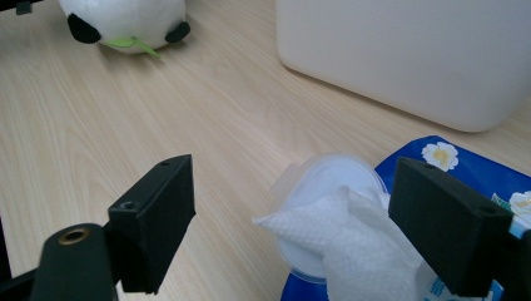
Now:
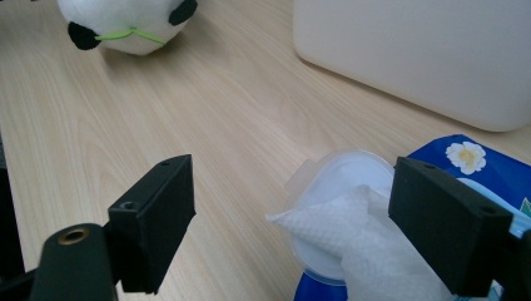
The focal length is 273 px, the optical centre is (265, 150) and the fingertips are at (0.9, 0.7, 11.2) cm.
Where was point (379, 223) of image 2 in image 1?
[360, 221]
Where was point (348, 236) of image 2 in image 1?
[331, 235]
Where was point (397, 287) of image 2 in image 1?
[375, 281]
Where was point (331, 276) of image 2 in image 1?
[317, 275]
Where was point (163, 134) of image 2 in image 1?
[152, 144]
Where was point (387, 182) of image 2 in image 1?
[368, 183]
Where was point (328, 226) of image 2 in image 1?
[312, 226]
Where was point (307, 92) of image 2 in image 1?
[292, 99]
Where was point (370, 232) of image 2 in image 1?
[351, 231]
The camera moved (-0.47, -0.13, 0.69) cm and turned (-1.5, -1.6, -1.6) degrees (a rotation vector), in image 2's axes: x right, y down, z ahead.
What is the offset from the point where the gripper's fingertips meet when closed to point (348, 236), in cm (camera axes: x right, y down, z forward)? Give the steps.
Same point in image 1: (331, 235)
Lens distortion: small
Corrected for the turn = (331, 235) rotated by (1.5, 1.6, 1.6) degrees = (336, 230)
Disparity in x = 336 - 348 = -12 px
Pixels from centre = 336 - 265 = 71 px
Depth = (focal length × move right - pixels from centre × move ahead) / disparity = (273 × (-0.47) - 71 × 0.69) / (-12) = (-128.31 - 48.99) / (-12) = -177.3 / (-12) = 14.8 cm
Right of the camera = (x - centre x) × depth / focal length = (348 - 265) × 14.8 / 273 = 4.5 cm
Down from the camera = (y - centre y) × depth / focal length = (236 - 150) × 14.8 / 273 = 4.7 cm
From the fingertips = (right, down, depth) - fingertips = (4.5, 4.7, 14.8) - (0.9, 0.7, 11.2) = (3.6, 4.0, 3.6) cm
Between the fingers? no
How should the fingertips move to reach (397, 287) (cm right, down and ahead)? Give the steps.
Same point in image 1: (375, 281)
Lens distortion: small
Corrected for the turn = (375, 281) rotated by (1.5, 1.6, 1.6) degrees = (379, 277)
Disparity in x = 379 - 397 = -18 px
Pixels from centre = 379 - 265 = 114 px
Depth = (focal length × move right - pixels from centre × move ahead) / disparity = (273 × (-0.47) - 114 × 0.69) / (-18) = (-128.31 - 78.66) / (-18) = -206.97 / (-18) = 11.5 cm
Right of the camera = (x - centre x) × depth / focal length = (397 - 265) × 11.5 / 273 = 5.6 cm
Down from the camera = (y - centre y) × depth / focal length = (287 - 150) × 11.5 / 273 = 5.8 cm
From the fingertips = (right, down, depth) - fingertips = (5.6, 5.8, 11.5) - (0.9, 0.7, 11.2) = (4.7, 5.1, 0.3) cm
Between the fingers? no
